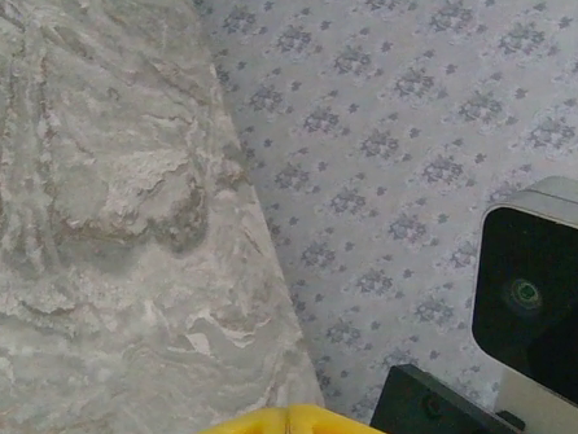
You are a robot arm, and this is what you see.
The spot at (574, 395) lies at roughly 5 in from the camera.
The spot at (87, 231) lies at roughly 15 in from the camera.
The spot at (46, 403) lies at roughly 12 in from the camera.
